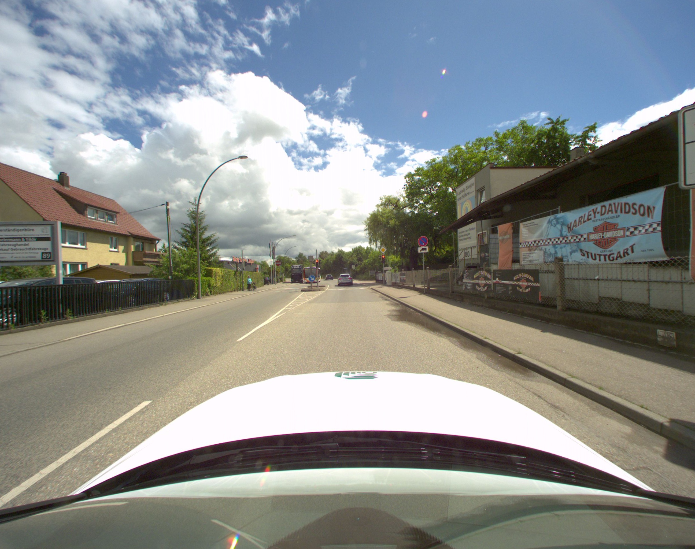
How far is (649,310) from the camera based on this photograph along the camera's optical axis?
206 inches

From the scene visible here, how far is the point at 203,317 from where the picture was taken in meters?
10.1

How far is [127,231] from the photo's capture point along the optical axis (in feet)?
93.8

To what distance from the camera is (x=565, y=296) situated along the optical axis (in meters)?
6.04

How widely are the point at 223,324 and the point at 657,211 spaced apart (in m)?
10.8

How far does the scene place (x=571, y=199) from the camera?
11483 millimetres

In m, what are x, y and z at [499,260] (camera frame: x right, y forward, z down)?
(5.64, 9.96, -0.45)

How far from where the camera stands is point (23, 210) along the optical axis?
20.3m

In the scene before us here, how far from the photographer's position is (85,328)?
8.52m

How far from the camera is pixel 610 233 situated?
5.85 m

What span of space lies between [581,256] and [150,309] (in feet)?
57.5

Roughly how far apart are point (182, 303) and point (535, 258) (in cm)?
1785

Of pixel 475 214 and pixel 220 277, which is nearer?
pixel 475 214

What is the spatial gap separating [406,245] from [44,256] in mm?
34215

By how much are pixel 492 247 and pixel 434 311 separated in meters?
4.18

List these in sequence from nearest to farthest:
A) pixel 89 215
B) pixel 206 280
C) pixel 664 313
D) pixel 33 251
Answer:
pixel 664 313 < pixel 33 251 < pixel 206 280 < pixel 89 215

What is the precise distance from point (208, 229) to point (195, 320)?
19921 mm

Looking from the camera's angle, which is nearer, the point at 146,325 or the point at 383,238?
the point at 146,325

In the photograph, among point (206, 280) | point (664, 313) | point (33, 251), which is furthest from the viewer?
point (206, 280)

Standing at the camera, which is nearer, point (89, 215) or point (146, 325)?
point (146, 325)

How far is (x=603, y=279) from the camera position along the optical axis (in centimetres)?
609

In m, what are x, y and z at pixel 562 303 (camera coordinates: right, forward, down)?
(4.90, 6.07, 0.70)

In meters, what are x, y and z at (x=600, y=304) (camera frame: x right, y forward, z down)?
(5.92, 6.20, 0.73)
